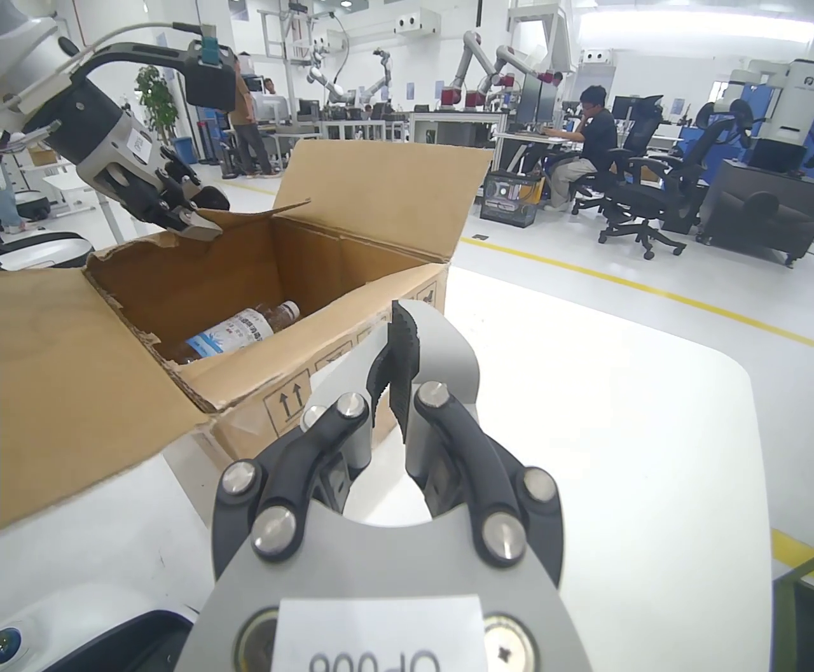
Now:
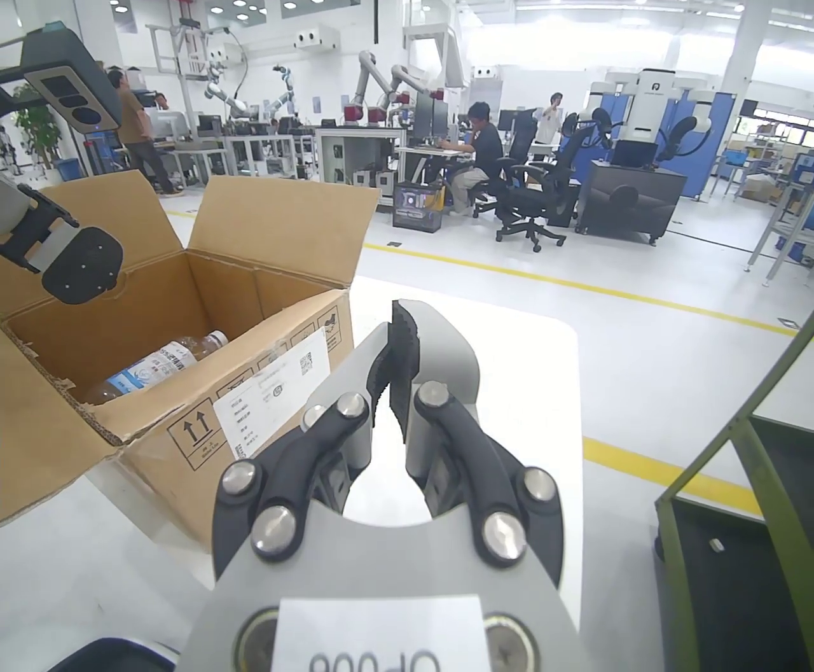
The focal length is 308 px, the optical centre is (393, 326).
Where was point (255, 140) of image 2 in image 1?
[349, 125]
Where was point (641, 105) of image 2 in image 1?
[789, 101]
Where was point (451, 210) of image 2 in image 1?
[546, 205]
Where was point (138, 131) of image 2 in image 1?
[244, 114]
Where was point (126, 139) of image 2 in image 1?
[234, 120]
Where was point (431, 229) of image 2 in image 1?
[523, 223]
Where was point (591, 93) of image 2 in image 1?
[731, 81]
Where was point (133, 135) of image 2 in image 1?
[240, 118]
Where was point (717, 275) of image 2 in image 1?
out of view
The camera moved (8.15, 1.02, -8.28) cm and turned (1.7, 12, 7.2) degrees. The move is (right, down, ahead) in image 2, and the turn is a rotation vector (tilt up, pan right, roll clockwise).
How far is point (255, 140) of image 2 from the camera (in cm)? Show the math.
In image 1: (349, 125)
Lens distortion: small
Corrected for the turn = (349, 125) rotated by (-1.7, -12, -7.2) degrees = (256, 137)
Disparity in y = 137 - 140 = -3 px, too small to triangulate
Estimated depth ~ 437.2 cm
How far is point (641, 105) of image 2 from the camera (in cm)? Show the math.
In image 1: (789, 101)
Lens distortion: too large to triangulate
Estimated depth ~ 258.0 cm
